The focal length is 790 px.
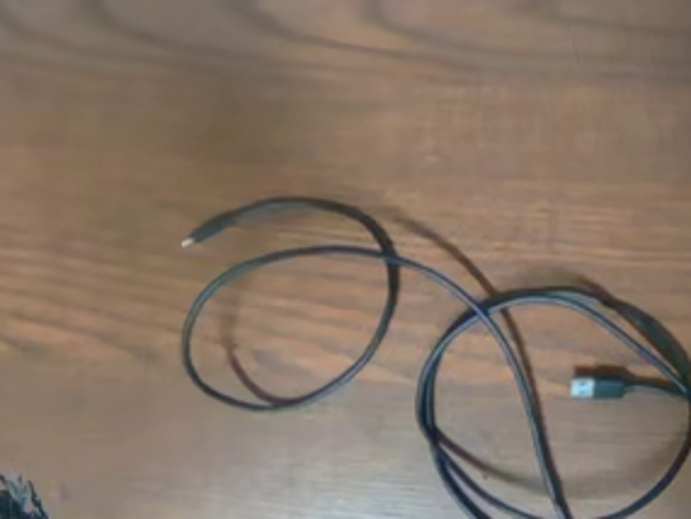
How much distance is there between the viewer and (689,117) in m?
0.46

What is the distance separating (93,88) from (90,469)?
0.26 m

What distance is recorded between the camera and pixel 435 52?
0.51m

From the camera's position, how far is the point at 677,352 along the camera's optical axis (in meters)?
0.44

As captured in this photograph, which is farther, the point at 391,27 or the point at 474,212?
the point at 391,27

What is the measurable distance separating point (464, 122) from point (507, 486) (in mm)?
224

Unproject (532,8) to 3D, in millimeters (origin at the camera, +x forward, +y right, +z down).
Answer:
(498, 120, -161)

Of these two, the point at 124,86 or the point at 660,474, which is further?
the point at 124,86

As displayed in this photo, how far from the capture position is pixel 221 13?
549 millimetres

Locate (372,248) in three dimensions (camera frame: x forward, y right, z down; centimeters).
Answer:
(49.5, 1.8, -0.7)

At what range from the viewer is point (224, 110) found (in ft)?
1.76

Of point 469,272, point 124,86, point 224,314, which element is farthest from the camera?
point 124,86

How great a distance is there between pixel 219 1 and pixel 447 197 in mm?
213

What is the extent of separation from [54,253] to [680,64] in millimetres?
424

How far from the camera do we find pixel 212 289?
20.25 inches

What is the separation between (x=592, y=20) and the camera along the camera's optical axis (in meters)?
0.49

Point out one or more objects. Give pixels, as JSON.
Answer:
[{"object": "black cable", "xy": [486, 398]}]

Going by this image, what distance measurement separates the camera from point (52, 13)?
22.87 inches
